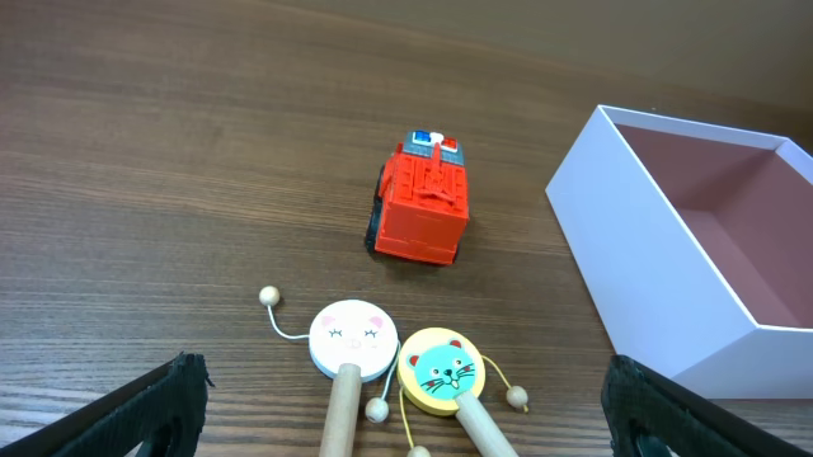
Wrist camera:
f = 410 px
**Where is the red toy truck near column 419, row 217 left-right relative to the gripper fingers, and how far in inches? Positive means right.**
0.3

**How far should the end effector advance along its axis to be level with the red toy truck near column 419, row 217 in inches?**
5.7

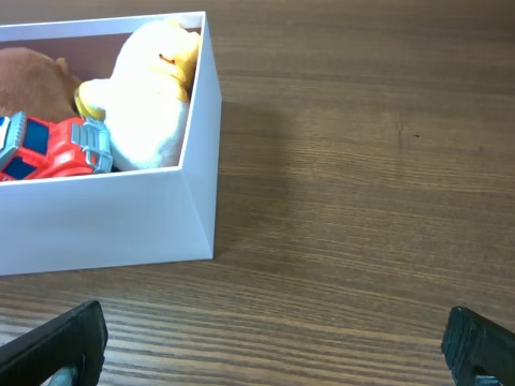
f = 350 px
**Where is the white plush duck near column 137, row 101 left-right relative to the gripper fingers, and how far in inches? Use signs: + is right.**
-4.1

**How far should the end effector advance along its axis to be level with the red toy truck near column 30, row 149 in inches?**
5.1

